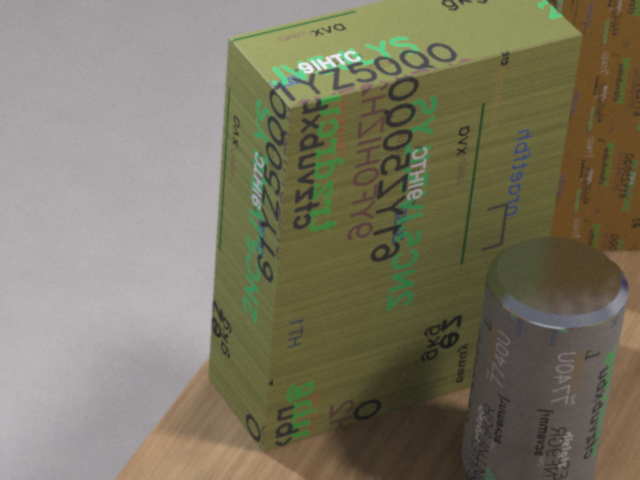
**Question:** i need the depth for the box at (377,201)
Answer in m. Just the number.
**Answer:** 1.17

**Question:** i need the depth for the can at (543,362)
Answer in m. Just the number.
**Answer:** 1.16

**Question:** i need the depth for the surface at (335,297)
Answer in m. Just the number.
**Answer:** 1.20

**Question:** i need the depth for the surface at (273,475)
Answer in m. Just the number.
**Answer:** 1.23

